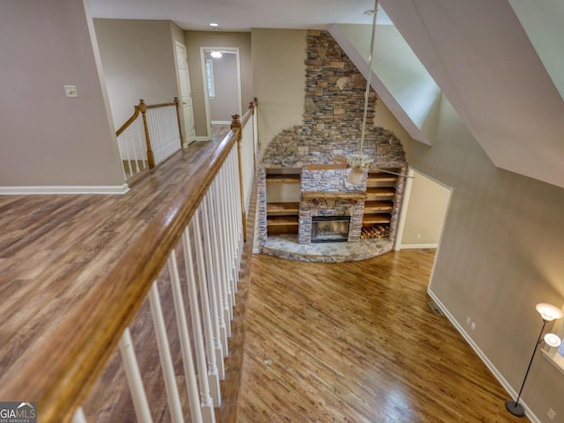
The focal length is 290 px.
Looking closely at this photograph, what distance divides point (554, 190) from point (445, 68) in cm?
184

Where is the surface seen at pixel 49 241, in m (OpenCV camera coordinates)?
(-2.09, 0.27, 2.67)

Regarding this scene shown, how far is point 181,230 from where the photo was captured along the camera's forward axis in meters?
0.73

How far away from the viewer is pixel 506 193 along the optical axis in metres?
3.79

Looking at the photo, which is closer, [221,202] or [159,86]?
[221,202]

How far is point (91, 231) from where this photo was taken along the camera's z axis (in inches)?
112

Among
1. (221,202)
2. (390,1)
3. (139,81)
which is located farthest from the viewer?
(139,81)

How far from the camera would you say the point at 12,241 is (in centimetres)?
267

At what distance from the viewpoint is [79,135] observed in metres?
3.59

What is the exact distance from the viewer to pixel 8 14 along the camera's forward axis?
3.11 metres

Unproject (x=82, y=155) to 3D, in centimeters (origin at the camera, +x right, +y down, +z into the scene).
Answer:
(-247, -70, 368)

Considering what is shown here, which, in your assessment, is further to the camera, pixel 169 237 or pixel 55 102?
pixel 55 102

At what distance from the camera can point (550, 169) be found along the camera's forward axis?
2916 mm

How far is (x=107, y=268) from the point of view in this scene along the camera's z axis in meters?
2.24

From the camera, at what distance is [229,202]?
5.40 ft

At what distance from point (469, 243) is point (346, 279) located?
2.41 meters

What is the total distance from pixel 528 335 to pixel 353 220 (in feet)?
13.4

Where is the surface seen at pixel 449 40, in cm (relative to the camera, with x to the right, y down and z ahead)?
(143, -146, 244)

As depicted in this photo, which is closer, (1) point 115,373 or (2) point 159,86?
(1) point 115,373

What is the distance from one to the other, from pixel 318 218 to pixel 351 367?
3.71 m

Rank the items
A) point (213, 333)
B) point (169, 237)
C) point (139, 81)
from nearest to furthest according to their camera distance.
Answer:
point (169, 237), point (213, 333), point (139, 81)

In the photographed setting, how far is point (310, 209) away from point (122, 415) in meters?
6.01

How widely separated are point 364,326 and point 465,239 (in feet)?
7.14
